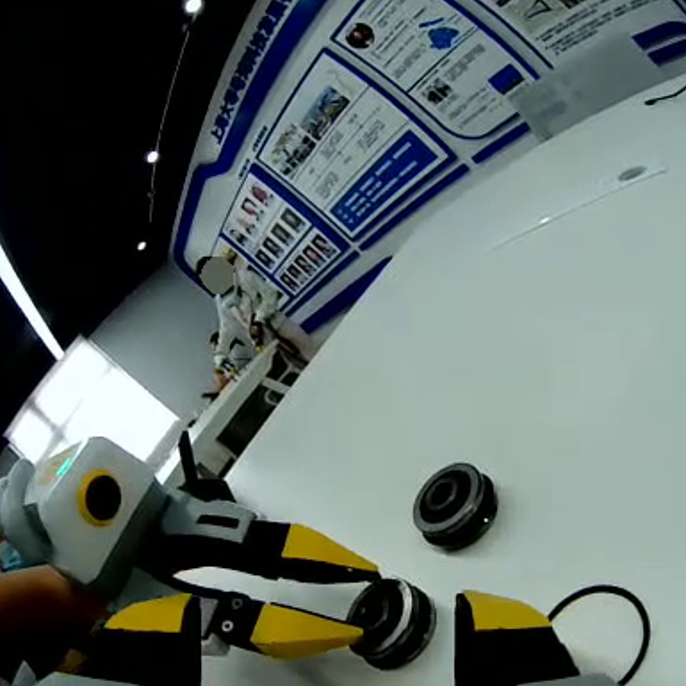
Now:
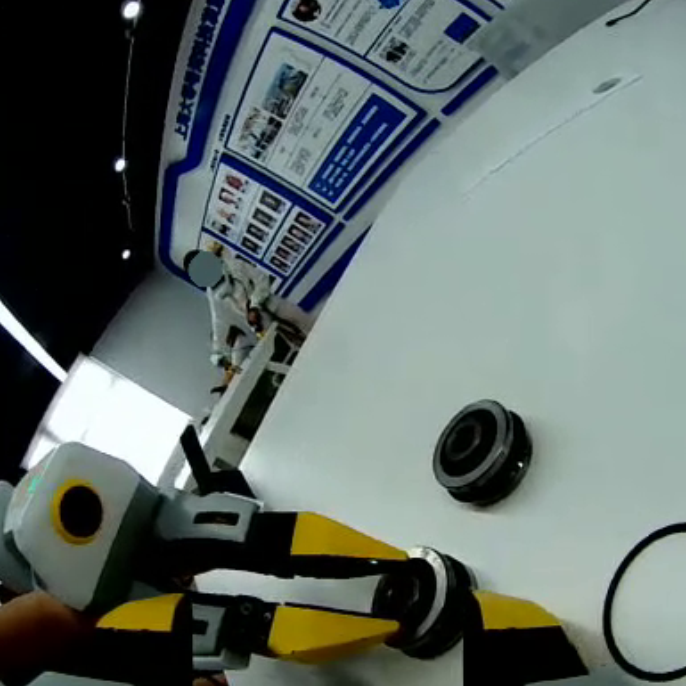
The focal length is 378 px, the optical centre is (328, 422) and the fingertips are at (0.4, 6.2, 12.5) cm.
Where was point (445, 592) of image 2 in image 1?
[410, 615]
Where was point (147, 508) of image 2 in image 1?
[156, 504]
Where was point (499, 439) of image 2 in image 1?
[471, 497]
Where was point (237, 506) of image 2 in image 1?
[238, 513]
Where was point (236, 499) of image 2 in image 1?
[236, 507]
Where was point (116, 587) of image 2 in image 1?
[119, 569]
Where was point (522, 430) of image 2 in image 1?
[491, 492]
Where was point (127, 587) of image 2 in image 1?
[128, 571]
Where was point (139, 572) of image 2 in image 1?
[141, 559]
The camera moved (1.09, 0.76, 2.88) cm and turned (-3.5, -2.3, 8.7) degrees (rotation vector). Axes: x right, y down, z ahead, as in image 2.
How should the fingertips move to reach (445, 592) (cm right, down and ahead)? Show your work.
Same point in image 1: (410, 615)
Lens distortion: too large to triangulate
Depth by eye ≈ 11.5 cm
Right of the camera ≈ 4.0 cm
Down from the camera ≈ 5.8 cm
From the fingertips = (right, down, depth) − fingertips = (4.0, 5.8, 11.5) − (0.4, 6.2, 12.5) = (3.6, -0.4, -1.0) cm
Between the fingers? maybe
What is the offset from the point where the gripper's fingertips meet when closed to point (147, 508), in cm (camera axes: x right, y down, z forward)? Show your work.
Same point in image 1: (156, 504)
Lens distortion: too large to triangulate
Depth by eye ≈ 16.9 cm
Right of the camera ≈ -9.0 cm
Down from the camera ≈ 4.3 cm
From the fingertips = (right, down, depth) − fingertips = (-9.0, 4.3, 16.9) − (0.4, 6.2, 12.5) = (-9.4, -1.9, 4.4) cm
Between the fingers? no
